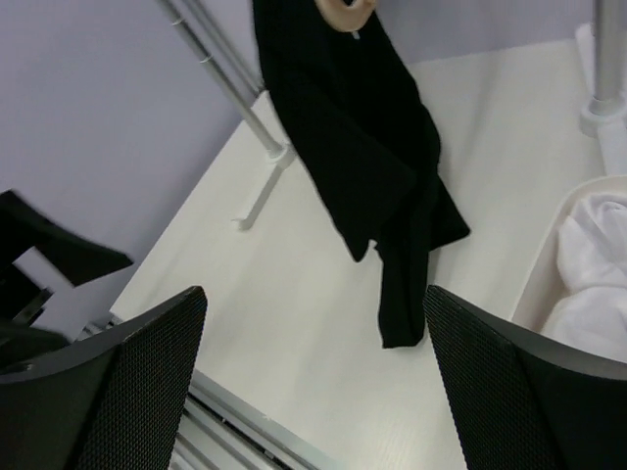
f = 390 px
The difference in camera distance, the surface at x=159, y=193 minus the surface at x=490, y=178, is 37.8 cm.
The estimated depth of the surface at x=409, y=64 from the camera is 76.4 cm.
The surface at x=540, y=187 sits 48.2 cm from the camera.
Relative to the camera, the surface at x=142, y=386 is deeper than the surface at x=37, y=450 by 3.2 cm.
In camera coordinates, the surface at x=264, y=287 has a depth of 63.0 cm.
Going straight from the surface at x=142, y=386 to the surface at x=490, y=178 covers 53.0 cm.
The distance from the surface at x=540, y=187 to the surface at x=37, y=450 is 54.2 cm.
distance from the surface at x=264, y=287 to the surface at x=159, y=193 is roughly 44.0 cm
